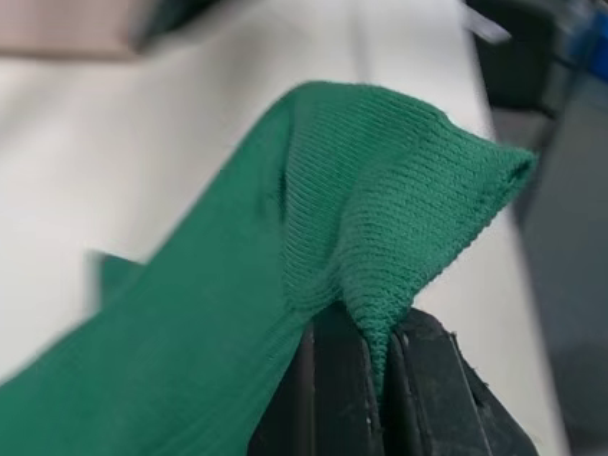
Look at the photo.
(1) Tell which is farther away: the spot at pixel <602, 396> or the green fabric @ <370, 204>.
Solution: The spot at pixel <602, 396> is more distant.
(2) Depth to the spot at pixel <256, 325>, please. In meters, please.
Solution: It's roughly 0.118 m from the lens.
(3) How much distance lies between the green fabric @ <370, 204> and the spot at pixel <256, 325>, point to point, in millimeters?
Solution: Best guess: 37 mm.
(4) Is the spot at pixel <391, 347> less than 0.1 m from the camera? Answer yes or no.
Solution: yes
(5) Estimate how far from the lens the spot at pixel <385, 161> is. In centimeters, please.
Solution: That's 10.7 cm.
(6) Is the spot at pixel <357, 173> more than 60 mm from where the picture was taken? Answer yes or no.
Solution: yes
